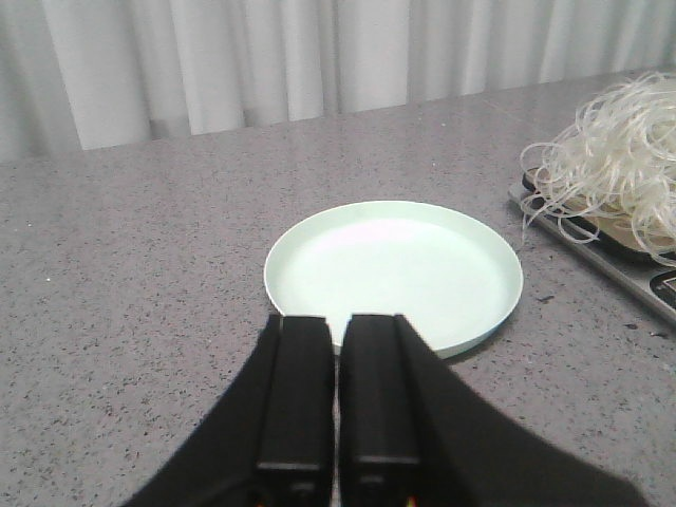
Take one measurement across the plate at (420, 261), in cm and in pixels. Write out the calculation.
Actual size ≈ 17.8 cm
Edges: (264, 271), (521, 284)
Apparent size = √((521 − 264)² + (284 − 271)²) = 257 px
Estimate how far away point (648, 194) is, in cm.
35.0
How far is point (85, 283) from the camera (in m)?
0.405
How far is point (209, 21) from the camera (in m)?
0.615
